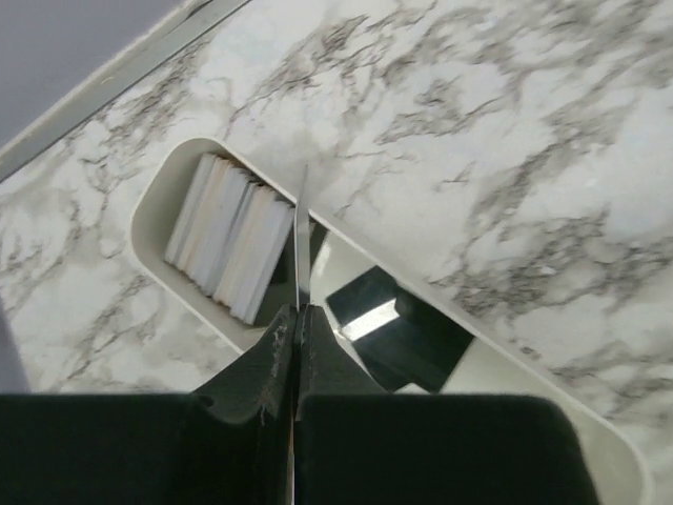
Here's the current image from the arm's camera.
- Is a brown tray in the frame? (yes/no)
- No.
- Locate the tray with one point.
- (150, 205)
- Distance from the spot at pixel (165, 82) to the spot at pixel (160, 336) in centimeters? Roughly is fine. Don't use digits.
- Twenty-two centimetres.
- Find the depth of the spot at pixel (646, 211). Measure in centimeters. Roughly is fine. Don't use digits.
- Twenty-nine centimetres.
